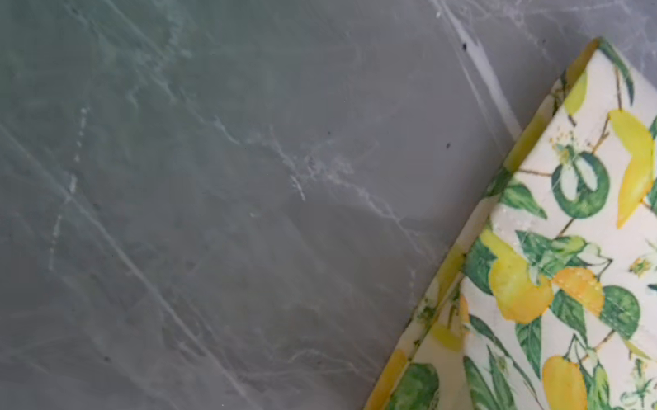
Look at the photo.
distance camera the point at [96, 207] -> 17.1 cm.
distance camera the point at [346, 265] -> 17.3 cm.
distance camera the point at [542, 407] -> 14.7 cm.
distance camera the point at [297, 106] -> 18.1 cm.
